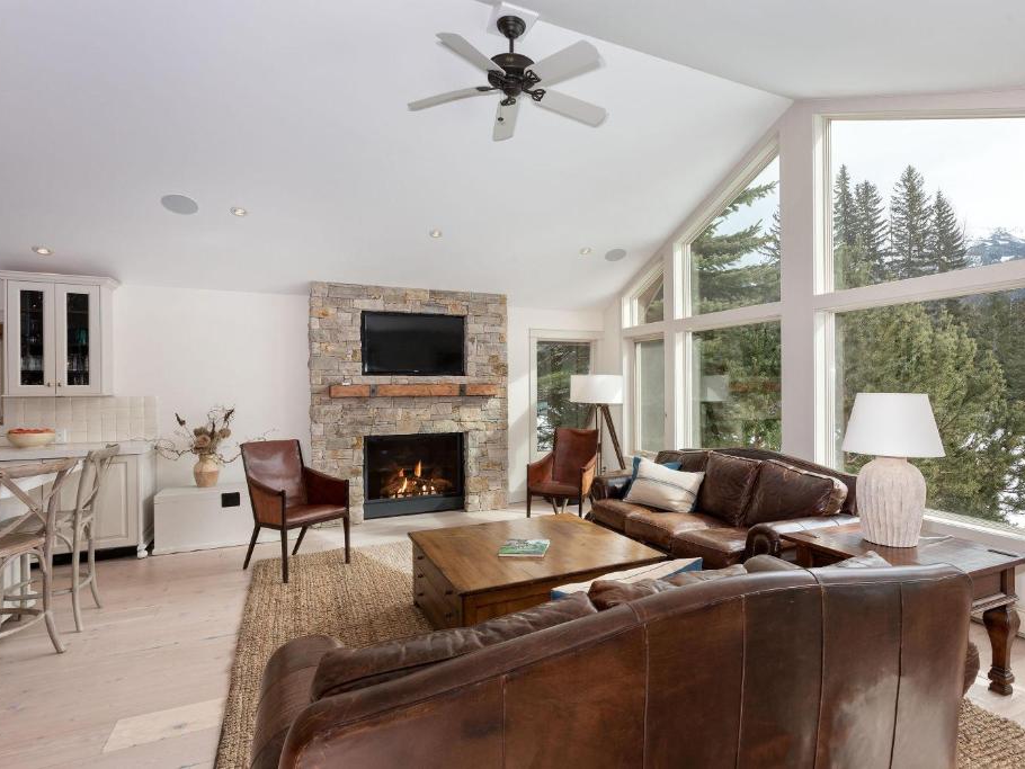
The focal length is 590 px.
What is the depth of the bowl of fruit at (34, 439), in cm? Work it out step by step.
Edges: (6, 437), (55, 437)
Actual span ≈ 37.2 cm
Span in the image = 55 − 6 = 49 px
Distance = focal length × actual span / span in the image = 590 × 37.2 / 49 = 447.9 cm
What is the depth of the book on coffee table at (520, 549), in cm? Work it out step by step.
Edges: (499, 548), (548, 548)
Actual span ≈ 26.9 cm
Span in the image = 548 − 499 = 49 px
Distance = focal length × actual span / span in the image = 590 × 26.9 / 49 = 323.9 cm
